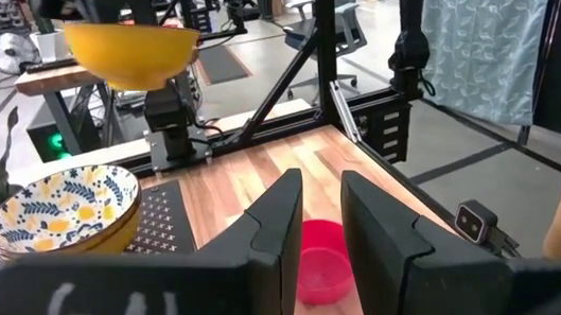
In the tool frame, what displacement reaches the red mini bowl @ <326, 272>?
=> 31 mm right / 301 mm down / 290 mm forward
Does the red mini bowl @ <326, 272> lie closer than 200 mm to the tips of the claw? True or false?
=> false
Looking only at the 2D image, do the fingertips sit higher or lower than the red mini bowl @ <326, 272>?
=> higher
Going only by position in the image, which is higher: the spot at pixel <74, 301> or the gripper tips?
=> the gripper tips
